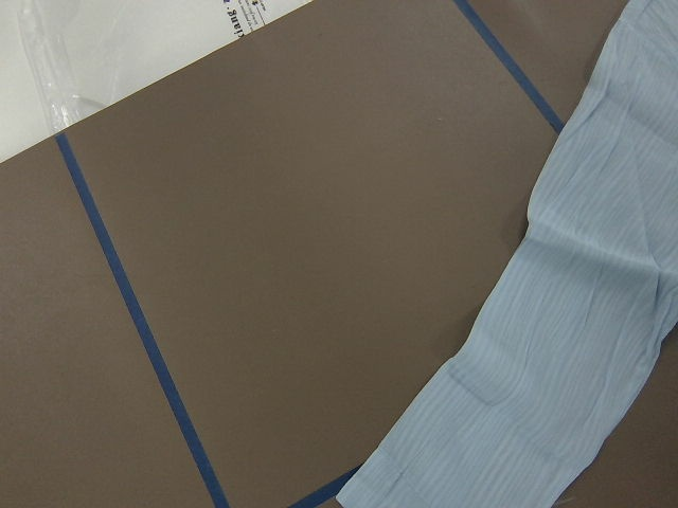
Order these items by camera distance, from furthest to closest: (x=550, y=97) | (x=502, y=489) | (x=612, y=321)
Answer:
1. (x=550, y=97)
2. (x=612, y=321)
3. (x=502, y=489)

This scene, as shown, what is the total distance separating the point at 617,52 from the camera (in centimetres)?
45.0

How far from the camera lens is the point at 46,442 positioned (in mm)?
398

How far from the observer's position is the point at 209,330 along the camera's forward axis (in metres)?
0.412

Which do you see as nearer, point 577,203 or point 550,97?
point 577,203

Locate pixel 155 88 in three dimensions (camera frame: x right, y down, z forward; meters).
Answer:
(-0.178, -0.163, 0.476)

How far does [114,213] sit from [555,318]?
0.389m

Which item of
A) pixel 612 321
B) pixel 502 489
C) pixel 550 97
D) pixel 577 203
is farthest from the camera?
pixel 550 97

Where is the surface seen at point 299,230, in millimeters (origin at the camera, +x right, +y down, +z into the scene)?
(-35, -23, 429)

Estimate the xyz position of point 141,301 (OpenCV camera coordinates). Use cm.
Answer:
(-17.0, 3.8, 42.3)

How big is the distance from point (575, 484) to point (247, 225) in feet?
1.083

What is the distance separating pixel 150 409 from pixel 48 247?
17.7cm

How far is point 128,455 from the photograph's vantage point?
391 mm

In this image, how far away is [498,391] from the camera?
38.0 cm

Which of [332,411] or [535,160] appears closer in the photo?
[332,411]

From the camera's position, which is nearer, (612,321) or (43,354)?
(612,321)

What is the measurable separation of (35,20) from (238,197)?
0.437 metres

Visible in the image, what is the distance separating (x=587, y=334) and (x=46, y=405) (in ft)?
1.451

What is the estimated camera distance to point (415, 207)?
0.427m

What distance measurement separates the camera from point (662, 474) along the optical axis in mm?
361

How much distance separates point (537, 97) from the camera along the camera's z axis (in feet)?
1.463

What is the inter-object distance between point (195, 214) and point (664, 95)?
0.431 metres

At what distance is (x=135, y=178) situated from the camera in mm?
453
